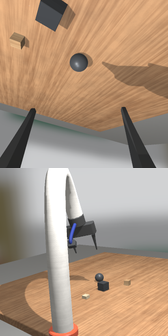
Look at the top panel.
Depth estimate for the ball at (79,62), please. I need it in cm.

~27.6 centimetres

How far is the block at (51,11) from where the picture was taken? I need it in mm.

~192 millimetres

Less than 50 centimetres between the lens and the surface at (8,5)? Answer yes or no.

Yes

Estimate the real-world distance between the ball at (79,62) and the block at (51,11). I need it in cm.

~11.2 centimetres

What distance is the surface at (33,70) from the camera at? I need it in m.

~0.391 metres

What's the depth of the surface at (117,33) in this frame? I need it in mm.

~244 millimetres

